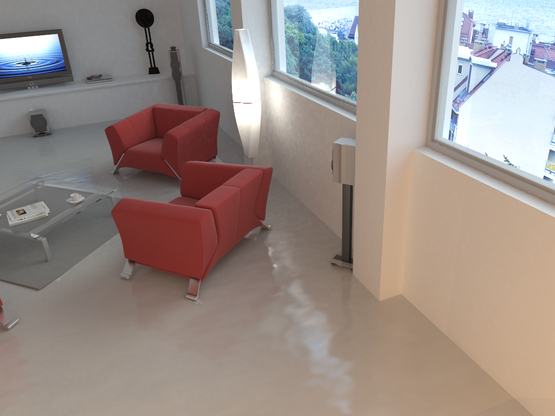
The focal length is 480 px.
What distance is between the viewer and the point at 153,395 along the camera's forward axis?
2.99 m

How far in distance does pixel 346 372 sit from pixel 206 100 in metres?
6.34

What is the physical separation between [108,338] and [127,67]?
674cm

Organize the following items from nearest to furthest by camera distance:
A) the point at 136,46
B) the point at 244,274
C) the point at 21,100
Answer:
the point at 244,274 < the point at 21,100 < the point at 136,46

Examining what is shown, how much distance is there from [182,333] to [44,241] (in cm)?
179

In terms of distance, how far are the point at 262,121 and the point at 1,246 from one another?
3086 mm

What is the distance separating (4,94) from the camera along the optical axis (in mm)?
8042

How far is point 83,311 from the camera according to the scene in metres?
3.77

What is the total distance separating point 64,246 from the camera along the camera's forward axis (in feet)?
15.3

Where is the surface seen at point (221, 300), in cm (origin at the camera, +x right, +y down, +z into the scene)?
(-44, 73, 381)

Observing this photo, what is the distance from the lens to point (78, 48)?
336 inches

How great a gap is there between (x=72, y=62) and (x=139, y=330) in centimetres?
670

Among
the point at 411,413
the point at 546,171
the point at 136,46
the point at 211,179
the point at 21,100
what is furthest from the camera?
the point at 136,46

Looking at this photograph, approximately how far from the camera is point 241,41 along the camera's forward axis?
4.87 meters

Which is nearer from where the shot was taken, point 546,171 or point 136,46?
point 546,171

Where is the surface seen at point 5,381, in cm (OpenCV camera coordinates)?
(-178, 114, 315)

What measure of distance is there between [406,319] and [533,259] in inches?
47.8

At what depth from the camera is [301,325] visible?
349cm

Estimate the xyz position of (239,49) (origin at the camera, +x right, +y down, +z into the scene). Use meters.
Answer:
(-0.39, -1.62, 4.91)

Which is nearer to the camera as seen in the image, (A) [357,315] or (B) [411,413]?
(B) [411,413]

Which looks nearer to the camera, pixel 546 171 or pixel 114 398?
pixel 546 171

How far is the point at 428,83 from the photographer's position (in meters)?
3.05

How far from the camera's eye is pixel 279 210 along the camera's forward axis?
5.13m
